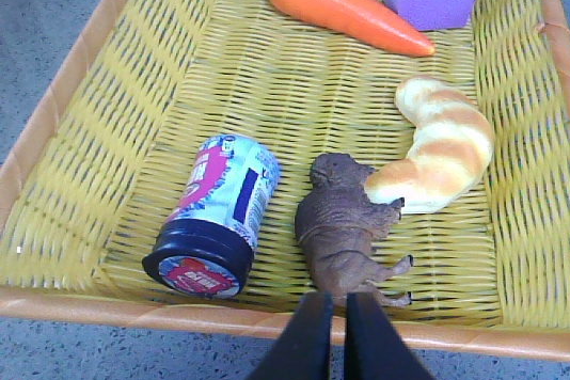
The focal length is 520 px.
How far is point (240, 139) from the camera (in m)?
0.28
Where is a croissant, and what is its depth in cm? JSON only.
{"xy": [449, 156], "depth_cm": 30.4}
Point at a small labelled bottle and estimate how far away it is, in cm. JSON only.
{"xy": [200, 257], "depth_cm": 24.2}
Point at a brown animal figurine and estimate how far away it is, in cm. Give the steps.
Location: (337, 223)
Opposite edges: (295, 229), (389, 229)
Size in pixels = 389 - 295 = 94 px
True size ≈ 5.2 cm
Distance = focal length × true size / size in pixels = 520 × 5.2 / 94 = 28.8 cm
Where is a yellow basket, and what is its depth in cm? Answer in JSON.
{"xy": [181, 60], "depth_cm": 37.6}
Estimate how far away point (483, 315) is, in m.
0.28
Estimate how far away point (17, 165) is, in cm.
24.1
